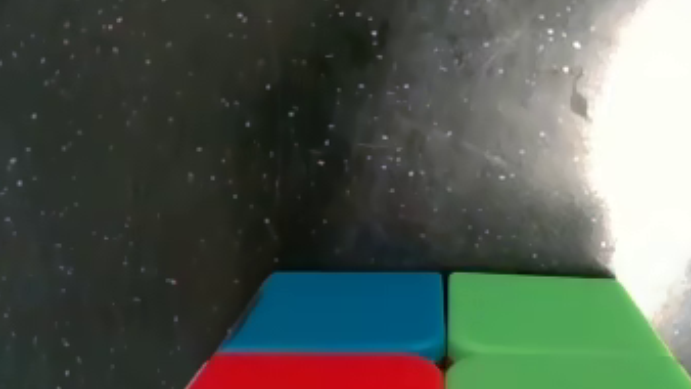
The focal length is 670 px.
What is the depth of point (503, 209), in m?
0.09
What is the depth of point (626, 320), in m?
0.08
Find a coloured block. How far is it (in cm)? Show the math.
Location: (321, 314)
Opposite edges: (252, 308), (442, 317)
Apparent size = √((442 - 252)² + (317 - 308)²) = 190 px
True size ≈ 2.3 cm
Distance = focal length × true size / apparent size = 670 × 2.3 / 190 = 8.1 cm
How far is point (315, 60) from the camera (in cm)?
8.8
